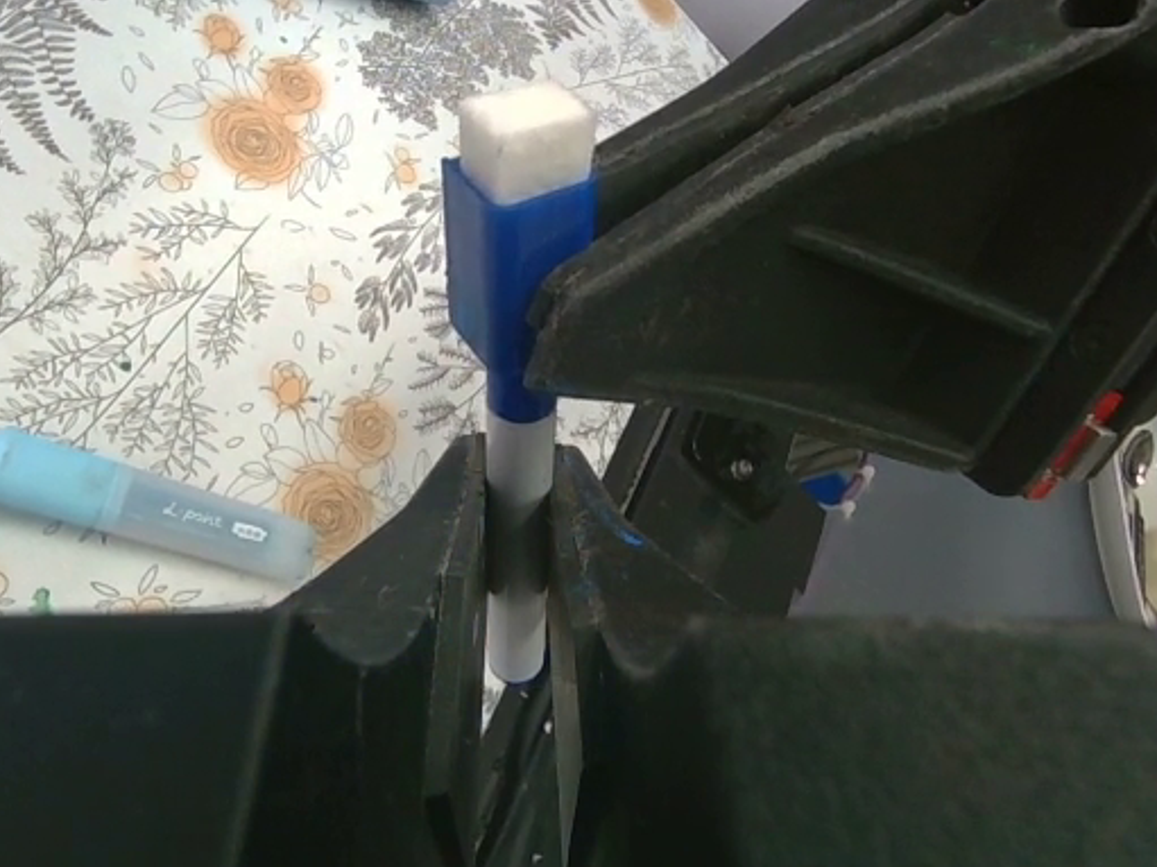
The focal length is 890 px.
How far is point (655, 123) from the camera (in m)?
0.111
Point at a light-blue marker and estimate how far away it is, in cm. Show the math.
Location: (28, 474)
Edge pixels: (137, 538), (153, 475)
Size in the image = sqrt((153 - 137)^2 + (538 - 475)^2) = 65 px
Real size ≈ 2.2 cm
Distance = focal length * real size / size in the image = 890 * 2.2 / 65 = 30.1 cm
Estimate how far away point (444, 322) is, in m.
0.430
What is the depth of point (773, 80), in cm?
11.3
